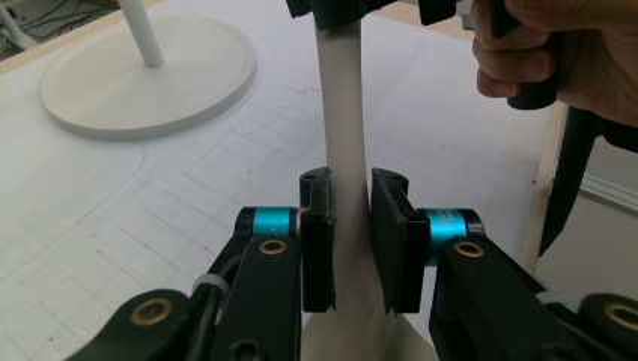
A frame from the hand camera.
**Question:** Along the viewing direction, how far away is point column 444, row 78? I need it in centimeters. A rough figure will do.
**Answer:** 34 cm.

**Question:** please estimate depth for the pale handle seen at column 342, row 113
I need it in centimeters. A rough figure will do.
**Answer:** 9 cm.

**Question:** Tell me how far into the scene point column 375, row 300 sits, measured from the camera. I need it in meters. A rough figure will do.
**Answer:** 0.11 m.

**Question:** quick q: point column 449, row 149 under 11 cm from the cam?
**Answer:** No.

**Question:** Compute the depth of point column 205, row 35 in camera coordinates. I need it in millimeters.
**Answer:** 372 mm.

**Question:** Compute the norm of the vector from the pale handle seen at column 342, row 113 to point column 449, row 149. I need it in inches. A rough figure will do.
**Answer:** 8 in.

